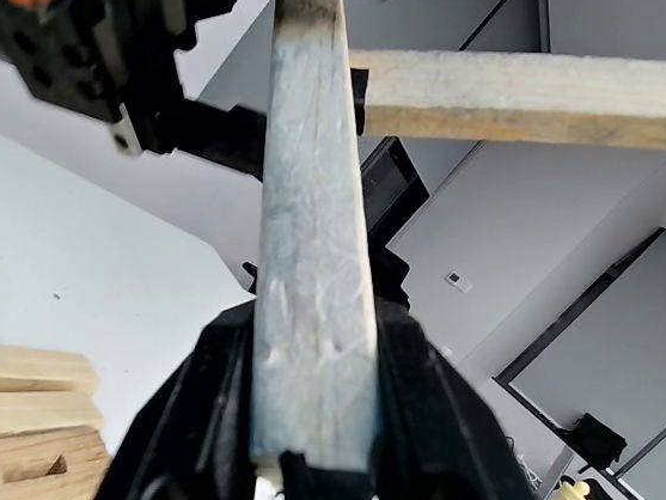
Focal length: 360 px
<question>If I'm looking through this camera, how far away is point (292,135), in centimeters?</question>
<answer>Around 9.6 centimeters.</answer>
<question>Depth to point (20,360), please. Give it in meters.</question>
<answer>Around 0.266 meters.</answer>
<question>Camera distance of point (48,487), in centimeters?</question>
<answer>Around 18.8 centimeters.</answer>
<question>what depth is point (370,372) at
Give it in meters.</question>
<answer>Around 0.063 meters.</answer>
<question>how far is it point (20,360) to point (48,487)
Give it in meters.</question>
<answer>Around 0.120 meters.</answer>
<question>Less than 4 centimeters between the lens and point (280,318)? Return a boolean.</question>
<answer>False</answer>
